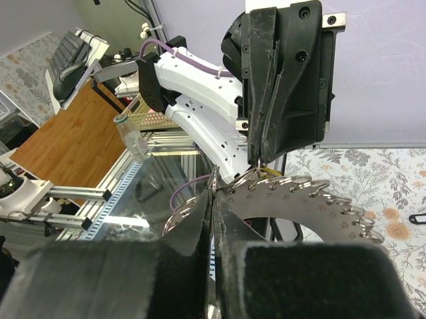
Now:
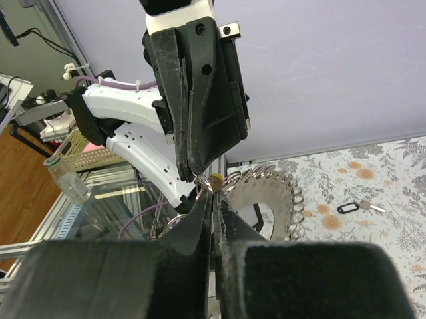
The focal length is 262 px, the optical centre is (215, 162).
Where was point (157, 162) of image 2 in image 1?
[215, 135]
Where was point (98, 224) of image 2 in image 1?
[154, 182]
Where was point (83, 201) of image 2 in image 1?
[144, 159]
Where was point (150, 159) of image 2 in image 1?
[209, 131]
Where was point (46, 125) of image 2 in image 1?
[120, 82]
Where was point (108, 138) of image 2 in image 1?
[169, 106]
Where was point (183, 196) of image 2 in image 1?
[238, 174]
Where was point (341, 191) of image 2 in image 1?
[419, 198]
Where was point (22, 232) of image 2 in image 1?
[95, 175]
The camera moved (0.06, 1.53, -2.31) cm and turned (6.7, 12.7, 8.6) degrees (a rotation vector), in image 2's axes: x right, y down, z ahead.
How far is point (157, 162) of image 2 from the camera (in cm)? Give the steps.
In image 1: (215, 135)
Lens distortion: small
With the camera's turn undone = (215, 135) rotated by (-6.7, -12.7, -8.6) degrees = (154, 170)
Parallax in y = 170 - 162 = 8 px, too small to triangulate
Depth by eye ≈ 52.2 cm
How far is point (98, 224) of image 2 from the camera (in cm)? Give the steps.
In image 1: (154, 182)
Lens distortion: small
With the camera's turn undone = (154, 182) rotated by (-6.7, -12.7, -8.6) degrees = (93, 231)
Parallax in y = 231 - 224 = 7 px, too small to triangulate
Depth by eye ≈ 79.6 cm
